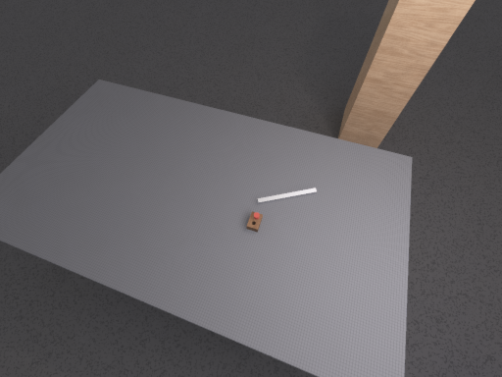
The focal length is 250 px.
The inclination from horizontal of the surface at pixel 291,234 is 0°.
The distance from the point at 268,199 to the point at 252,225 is 13.1 centimetres.
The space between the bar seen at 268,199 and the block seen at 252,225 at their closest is 5.1 centimetres.
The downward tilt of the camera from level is 59°.
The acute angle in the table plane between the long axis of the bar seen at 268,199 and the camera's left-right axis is 12°.
